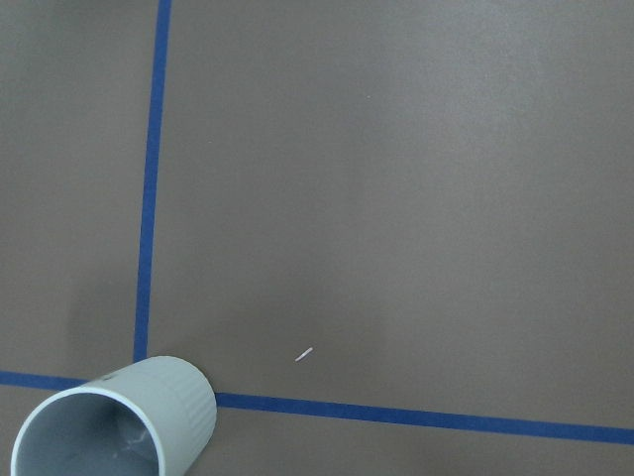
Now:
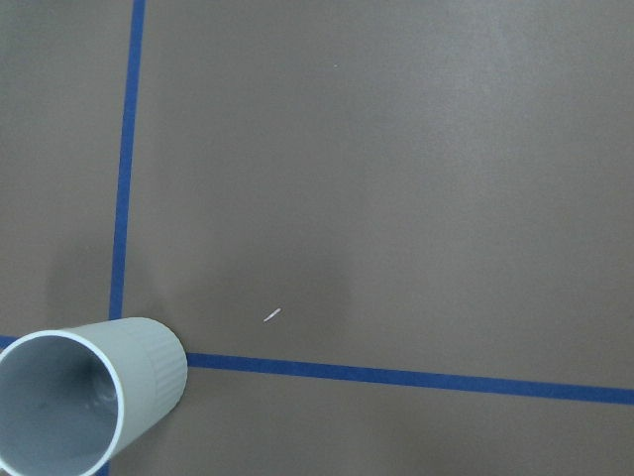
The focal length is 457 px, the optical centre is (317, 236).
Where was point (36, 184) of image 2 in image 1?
[54, 216]
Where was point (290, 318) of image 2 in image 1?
[323, 358]
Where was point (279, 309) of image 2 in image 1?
[311, 349]
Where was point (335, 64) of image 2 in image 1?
[369, 95]
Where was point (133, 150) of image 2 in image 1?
[157, 181]
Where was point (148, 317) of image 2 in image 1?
[175, 356]
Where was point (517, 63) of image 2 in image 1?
[558, 97]
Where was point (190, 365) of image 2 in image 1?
[220, 405]
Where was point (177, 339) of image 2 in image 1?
[206, 379]
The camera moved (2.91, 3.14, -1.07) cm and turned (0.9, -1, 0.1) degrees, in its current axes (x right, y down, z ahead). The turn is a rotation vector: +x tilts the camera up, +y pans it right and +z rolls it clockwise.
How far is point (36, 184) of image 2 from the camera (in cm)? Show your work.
Match in image 1: (54, 216)
Lens distortion: small
Without the rotation = (54, 216) rotated by (-0.9, 1, -0.1) degrees = (65, 224)
Shift in y = 224 - 184 = 40 px
Pixels from centre = 224 - 236 = -12 px
Depth = (focal length * move down - pixels from centre * move ahead) / shift = (457 * 3.14 - (-12) * (-1.07)) / 40 = (1434.98 - 12.84) / 40 = 1422.14 / 40 = 35.6 cm
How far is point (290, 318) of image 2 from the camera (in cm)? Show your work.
Match in image 1: (323, 358)
Lens distortion: small
Without the rotation = (323, 358) rotated by (-0.9, 1, -0.1) degrees = (331, 366)
Shift in y = 366 - 318 = 48 px
Pixels from centre = 366 - 236 = 130 px
Depth = (focal length * move down - pixels from centre * move ahead) / shift = (457 * 3.14 - 130 * (-1.07)) / 48 = (1434.98 - (-139.1)) / 48 = 1574.08 / 48 = 32.8 cm
